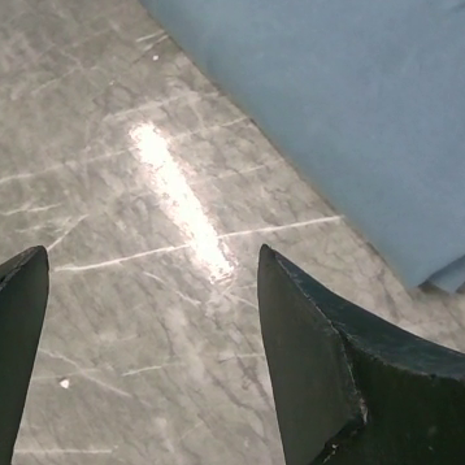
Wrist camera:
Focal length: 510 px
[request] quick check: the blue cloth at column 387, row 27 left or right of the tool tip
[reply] right
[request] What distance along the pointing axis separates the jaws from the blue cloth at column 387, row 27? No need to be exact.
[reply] 19 centimeters
